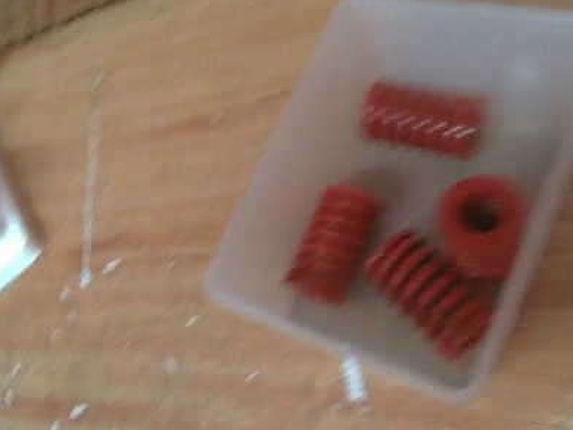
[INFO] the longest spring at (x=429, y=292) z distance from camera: 23.3 cm
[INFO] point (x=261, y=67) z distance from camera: 35.3 cm
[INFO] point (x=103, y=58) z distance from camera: 40.7 cm
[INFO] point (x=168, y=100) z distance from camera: 36.9 cm
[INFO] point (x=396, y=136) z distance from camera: 28.2 cm
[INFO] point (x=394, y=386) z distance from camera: 25.4 cm
